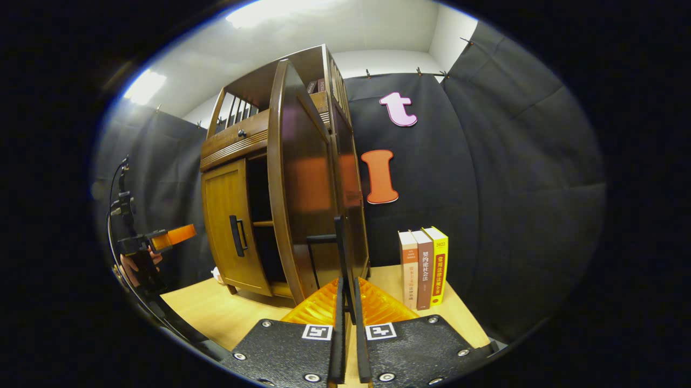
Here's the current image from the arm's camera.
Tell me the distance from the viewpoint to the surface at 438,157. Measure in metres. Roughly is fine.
0.85 m.
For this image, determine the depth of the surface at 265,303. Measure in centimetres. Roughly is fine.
It's 53 cm away.
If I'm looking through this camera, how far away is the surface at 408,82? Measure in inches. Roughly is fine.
That's 35 in.
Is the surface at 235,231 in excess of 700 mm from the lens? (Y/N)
N
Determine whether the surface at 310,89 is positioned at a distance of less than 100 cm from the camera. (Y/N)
Y
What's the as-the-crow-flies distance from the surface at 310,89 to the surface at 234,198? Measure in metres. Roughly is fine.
It comes to 0.63 m.
